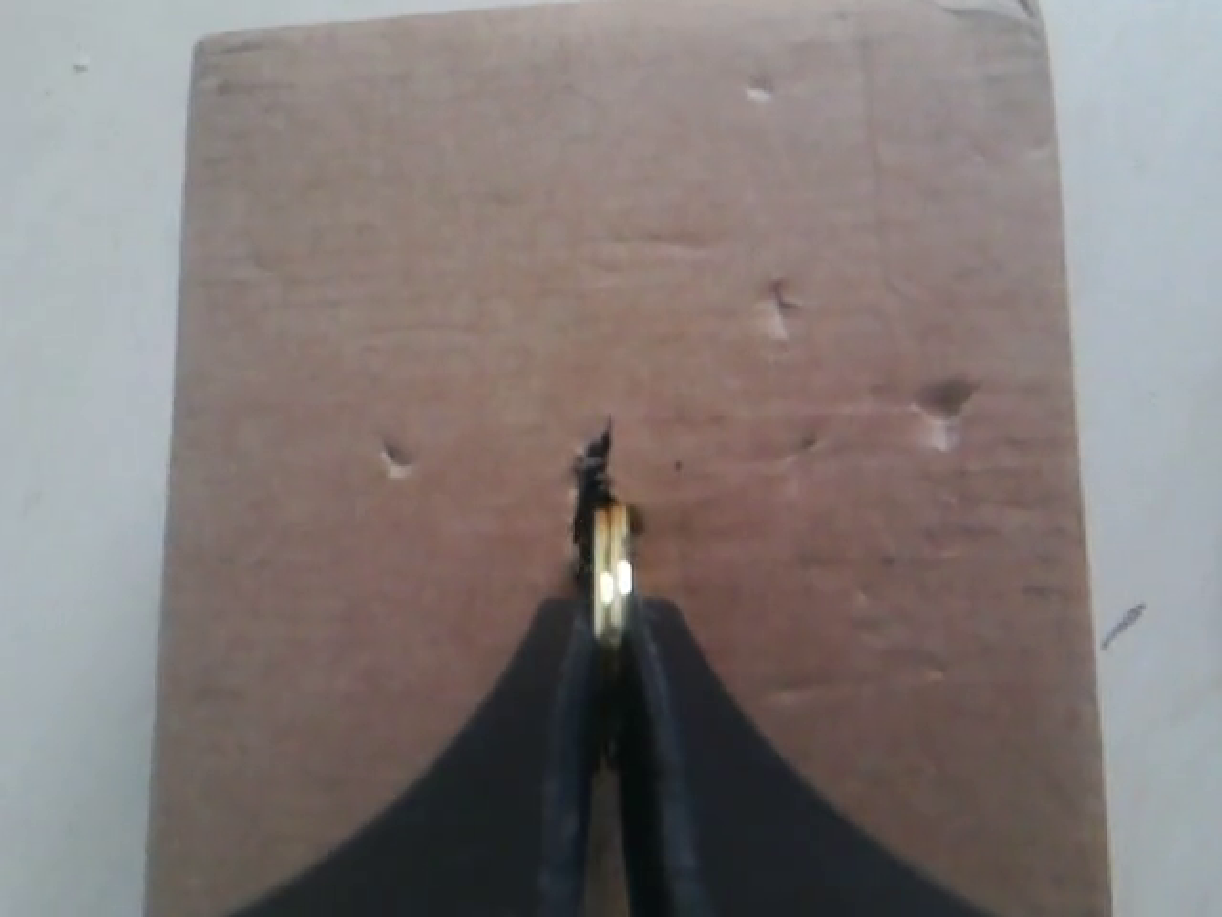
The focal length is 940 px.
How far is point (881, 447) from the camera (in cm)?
13.1
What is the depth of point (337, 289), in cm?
14.6
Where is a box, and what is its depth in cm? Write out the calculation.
Location: (384, 287)
Opposite edges: (172, 458), (1075, 458)
Apparent size = 1075 - 172 = 903 px
True size: about 13.2 cm
Distance = focal length * true size / apparent size = 940 * 13.2 / 903 = 13.7 cm
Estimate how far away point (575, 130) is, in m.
0.143
